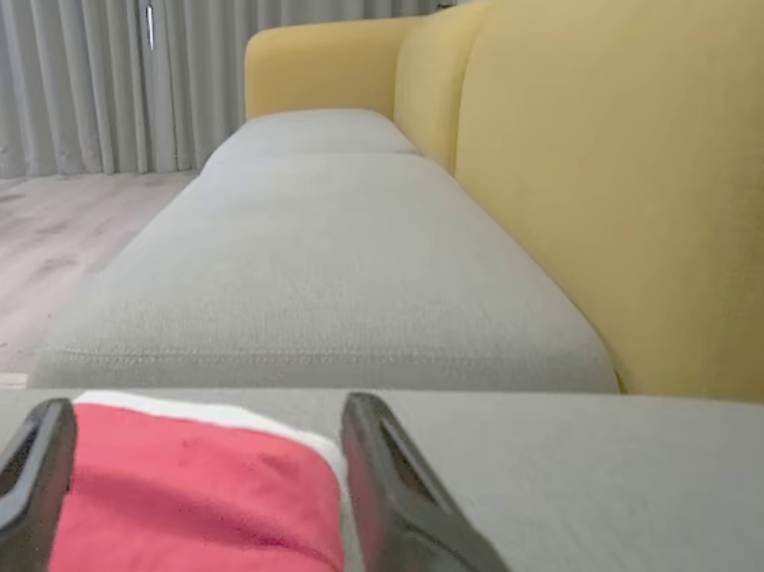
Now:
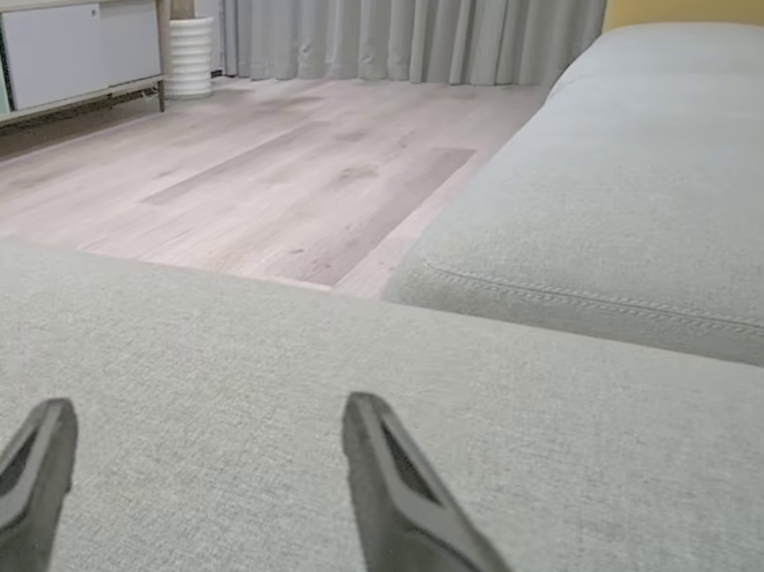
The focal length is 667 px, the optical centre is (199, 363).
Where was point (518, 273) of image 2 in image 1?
[117, 344]
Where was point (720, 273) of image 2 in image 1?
[258, 319]
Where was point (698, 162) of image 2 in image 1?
[262, 232]
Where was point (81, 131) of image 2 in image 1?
out of view
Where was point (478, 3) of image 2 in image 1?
[148, 102]
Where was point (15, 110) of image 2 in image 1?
out of view
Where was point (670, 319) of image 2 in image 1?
[227, 361]
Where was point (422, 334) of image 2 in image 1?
out of view
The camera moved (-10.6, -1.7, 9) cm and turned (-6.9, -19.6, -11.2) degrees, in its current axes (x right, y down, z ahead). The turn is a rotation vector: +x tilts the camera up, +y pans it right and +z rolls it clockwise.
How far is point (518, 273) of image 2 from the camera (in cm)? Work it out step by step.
In image 1: (117, 344)
Lens distortion: small
Corrected for the turn = (117, 344) rotated by (6.9, 19.6, 11.2) degrees = (361, 268)
Disparity in x = 361 - 518 = -157 px
Pixels from centre = 361 - 199 = 162 px
Depth = (focal length × move right - pixels from centre × move ahead) / disparity = (667 × (-10.6) - 162 × 9) / (-157) = (-7070.2 - 1458) / (-157) = -8528.2 / (-157) = 54.3 cm
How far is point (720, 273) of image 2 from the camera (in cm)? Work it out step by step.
In image 1: (258, 319)
Lens distortion: too large to triangulate
Estimated depth ≈ 48.5 cm
